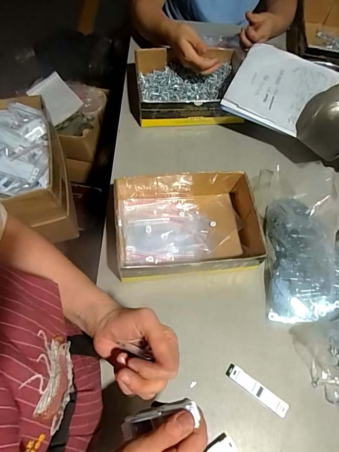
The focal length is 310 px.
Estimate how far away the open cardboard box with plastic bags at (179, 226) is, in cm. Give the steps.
Edge pixels: (114, 227), (261, 227)
Physical size ≈ 27.1 cm
Size in pixels = 261 - 114 = 147 px
Depth = focal length × physical size / size in pixels = 310 × 27.1 / 147 = 57.1 cm
